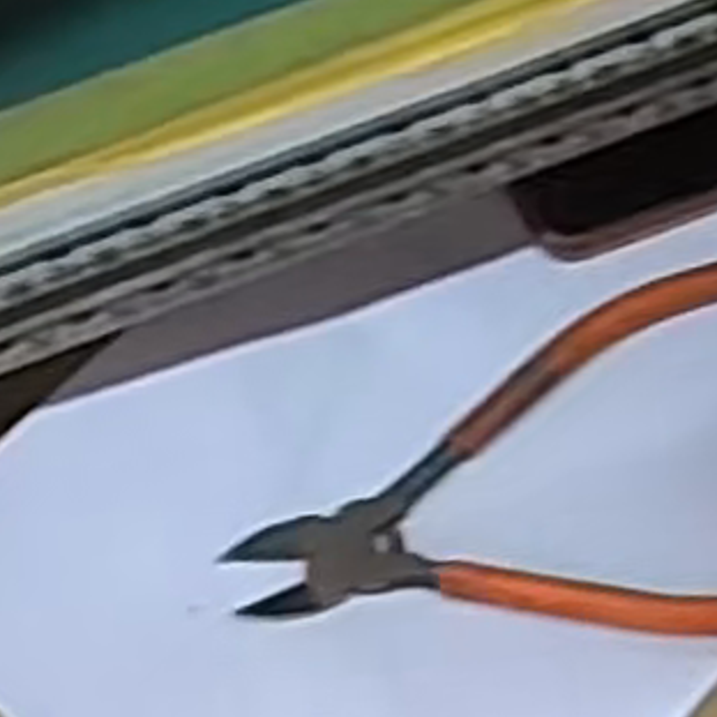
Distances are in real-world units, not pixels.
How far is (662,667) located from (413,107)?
15.2 centimetres

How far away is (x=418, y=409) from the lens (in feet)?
1.469

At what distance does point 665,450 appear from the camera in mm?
443

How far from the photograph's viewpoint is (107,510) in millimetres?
431

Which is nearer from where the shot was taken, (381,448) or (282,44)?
(282,44)

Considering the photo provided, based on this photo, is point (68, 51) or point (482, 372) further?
point (482, 372)

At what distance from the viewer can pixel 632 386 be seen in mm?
449

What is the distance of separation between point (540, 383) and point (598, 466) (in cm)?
2.6

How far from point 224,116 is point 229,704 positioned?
0.464 ft

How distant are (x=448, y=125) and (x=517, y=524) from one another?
4.41 inches

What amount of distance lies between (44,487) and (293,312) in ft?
0.269

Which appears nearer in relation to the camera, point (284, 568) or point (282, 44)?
point (282, 44)

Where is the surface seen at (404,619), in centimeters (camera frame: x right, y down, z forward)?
(1.1, 6.3, 42.7)

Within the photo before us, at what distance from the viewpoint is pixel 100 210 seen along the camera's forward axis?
14.21 inches

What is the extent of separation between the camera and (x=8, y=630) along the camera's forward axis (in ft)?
1.346

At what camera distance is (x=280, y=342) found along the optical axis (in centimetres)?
46.4

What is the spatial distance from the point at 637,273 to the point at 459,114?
0.105 meters

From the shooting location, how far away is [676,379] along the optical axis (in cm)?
44.9

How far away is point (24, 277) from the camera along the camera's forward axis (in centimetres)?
36.3

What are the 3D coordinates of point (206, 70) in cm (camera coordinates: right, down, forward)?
(-3.2, -6.0, 36.3)

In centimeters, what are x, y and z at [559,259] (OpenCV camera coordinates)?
(5.3, -2.6, 46.5)
